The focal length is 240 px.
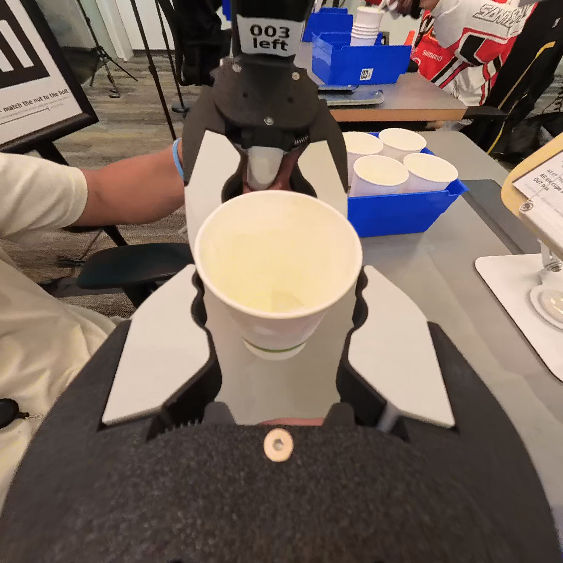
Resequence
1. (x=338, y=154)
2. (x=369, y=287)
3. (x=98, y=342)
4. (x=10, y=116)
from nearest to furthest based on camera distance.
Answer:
(x=369, y=287) < (x=338, y=154) < (x=98, y=342) < (x=10, y=116)

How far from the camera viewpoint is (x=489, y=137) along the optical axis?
1118mm

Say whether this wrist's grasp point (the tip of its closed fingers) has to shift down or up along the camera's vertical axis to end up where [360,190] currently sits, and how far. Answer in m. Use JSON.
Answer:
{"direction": "up", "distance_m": 0.144}

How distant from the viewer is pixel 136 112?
255.3 cm

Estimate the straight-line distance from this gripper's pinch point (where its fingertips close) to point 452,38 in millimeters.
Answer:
1194

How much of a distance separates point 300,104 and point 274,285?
0.418 feet

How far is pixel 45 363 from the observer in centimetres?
31.5

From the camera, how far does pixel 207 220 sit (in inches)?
5.02

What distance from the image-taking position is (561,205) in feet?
0.96

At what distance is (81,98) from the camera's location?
0.52 meters

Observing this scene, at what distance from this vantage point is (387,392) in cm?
6.3

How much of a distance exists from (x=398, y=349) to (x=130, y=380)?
80 mm

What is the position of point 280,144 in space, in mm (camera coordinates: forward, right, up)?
(173, -1, 100)

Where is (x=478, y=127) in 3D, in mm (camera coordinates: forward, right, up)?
(1067, 890, 698)

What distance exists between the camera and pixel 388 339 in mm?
79

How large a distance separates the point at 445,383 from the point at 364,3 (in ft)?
14.45

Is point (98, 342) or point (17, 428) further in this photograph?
point (98, 342)

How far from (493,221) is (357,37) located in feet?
2.65

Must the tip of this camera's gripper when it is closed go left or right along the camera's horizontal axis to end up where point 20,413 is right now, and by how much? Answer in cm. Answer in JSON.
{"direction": "left", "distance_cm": 31.0}

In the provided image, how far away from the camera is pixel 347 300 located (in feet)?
1.23

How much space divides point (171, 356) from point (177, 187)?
1.095ft

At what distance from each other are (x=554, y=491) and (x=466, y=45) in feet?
3.98

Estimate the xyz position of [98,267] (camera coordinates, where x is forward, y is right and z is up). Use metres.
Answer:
(0.450, -0.349, 0.027)

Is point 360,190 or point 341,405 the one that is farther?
point 360,190

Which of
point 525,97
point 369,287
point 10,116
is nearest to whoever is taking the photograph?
point 369,287

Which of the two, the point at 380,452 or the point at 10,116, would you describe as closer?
the point at 380,452

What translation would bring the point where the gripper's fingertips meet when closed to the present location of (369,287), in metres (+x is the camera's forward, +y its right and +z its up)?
(-0.039, 0.040, -0.012)
